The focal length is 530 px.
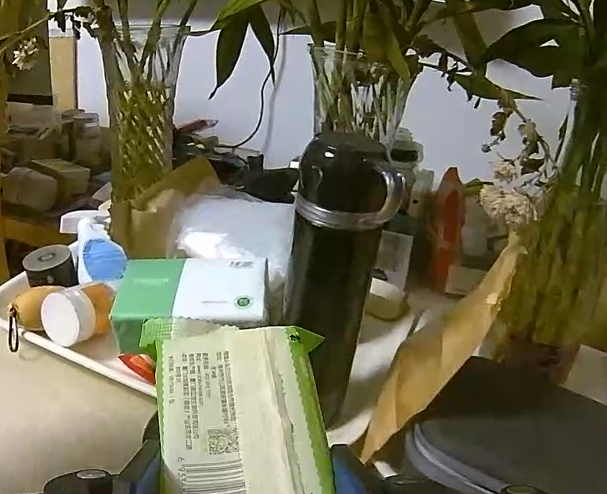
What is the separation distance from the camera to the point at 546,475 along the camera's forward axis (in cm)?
31.7

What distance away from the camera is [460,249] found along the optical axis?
2.639 ft

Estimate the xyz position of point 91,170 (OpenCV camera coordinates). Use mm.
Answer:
(-460, -178, 1118)

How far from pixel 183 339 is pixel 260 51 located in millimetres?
1056

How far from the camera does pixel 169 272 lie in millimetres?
477

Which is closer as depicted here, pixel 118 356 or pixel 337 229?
pixel 337 229

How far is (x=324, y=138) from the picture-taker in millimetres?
367

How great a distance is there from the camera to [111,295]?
510 millimetres

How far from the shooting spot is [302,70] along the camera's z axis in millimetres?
1079

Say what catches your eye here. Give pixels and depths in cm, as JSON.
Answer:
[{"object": "green-and-white tissue pack", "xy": [249, 445], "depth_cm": 12.5}, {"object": "grey case", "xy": [544, 445], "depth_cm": 34.4}, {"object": "white tray", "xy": [84, 355], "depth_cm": 48.0}, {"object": "black flask", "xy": [339, 258], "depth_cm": 37.5}]

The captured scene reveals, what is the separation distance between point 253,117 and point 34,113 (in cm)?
56.1

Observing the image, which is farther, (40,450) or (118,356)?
(118,356)

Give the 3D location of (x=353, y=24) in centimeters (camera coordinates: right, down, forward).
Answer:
(4.4, -18.6, 42.4)

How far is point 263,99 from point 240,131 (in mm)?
89

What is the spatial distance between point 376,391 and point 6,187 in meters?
0.84

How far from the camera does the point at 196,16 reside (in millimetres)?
1093

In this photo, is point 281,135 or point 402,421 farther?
point 281,135

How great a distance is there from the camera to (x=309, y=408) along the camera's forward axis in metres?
0.14
